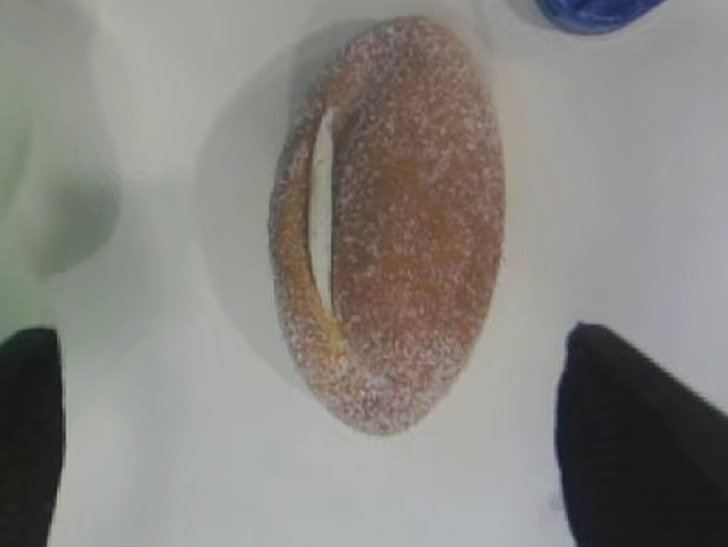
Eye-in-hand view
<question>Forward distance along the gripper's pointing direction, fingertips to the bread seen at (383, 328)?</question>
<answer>around 8.4 cm</answer>
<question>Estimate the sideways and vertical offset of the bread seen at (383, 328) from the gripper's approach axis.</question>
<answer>right 1.9 cm, down 4.3 cm</answer>
